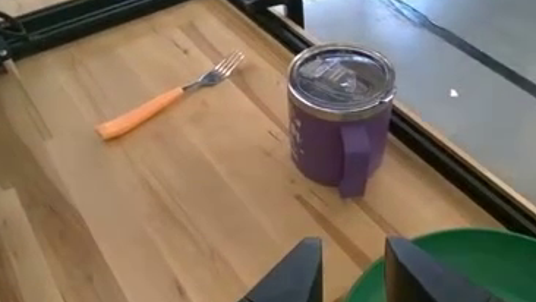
Prompt: Which half of the photo should I crop off to keep the part of the green plate at <533, 276>, right or left?
Response: Left.

Prompt: After rotating the image 180 degrees, would the fork at <110, 129> be shown higher than the mug at <341, 76>?
Response: Yes.

Prompt: In standard pixel coordinates, does the mug at <341, 76> have a smaller x-coordinate than the fork at <110, 129>?
Response: No.

